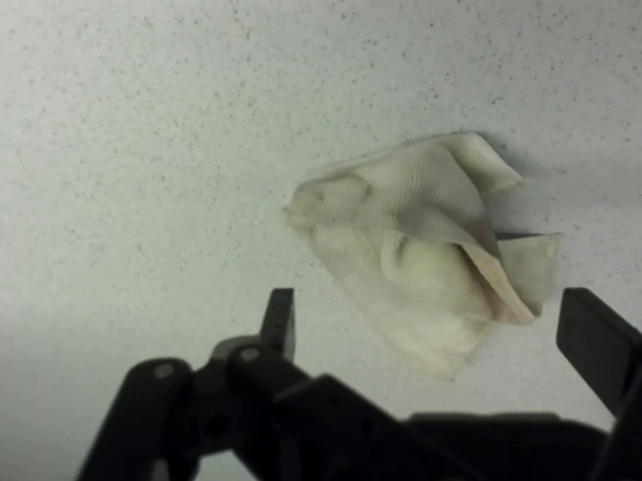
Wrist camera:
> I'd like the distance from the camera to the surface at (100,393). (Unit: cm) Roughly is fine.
50
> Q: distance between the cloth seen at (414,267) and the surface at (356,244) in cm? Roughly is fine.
5
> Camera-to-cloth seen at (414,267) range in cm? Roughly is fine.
28
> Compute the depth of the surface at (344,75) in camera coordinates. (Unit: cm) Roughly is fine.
27
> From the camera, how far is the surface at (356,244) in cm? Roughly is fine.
32
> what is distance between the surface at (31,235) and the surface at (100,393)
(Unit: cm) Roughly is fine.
20
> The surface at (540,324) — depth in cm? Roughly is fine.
37
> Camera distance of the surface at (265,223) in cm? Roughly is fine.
34
